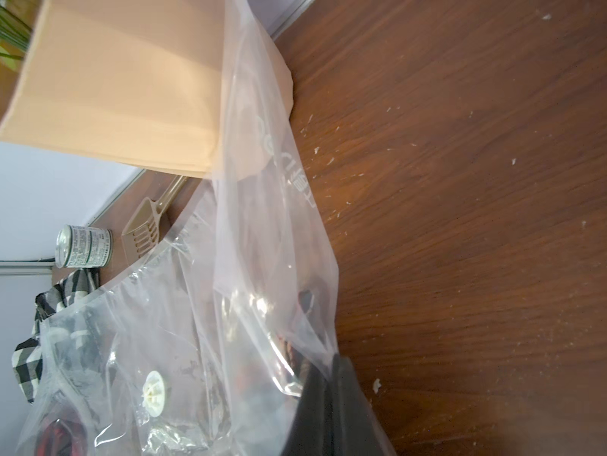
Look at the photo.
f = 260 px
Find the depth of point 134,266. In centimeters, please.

Looks like 42.6 cm.

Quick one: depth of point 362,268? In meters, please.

It's about 0.218 m away.

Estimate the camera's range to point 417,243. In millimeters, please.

Depth: 196 mm.

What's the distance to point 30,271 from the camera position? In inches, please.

Estimated at 29.3 in.

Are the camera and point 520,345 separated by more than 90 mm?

Yes

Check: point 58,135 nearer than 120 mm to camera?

No

